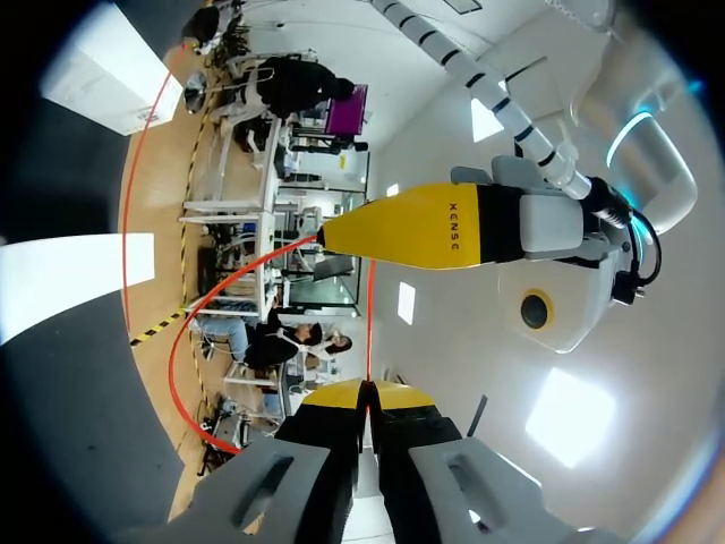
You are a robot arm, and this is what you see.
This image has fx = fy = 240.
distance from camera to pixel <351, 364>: 4.83 metres.
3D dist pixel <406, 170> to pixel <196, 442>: 4.92 metres.
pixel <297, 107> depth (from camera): 1.30 metres.
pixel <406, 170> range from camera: 4.07 metres.
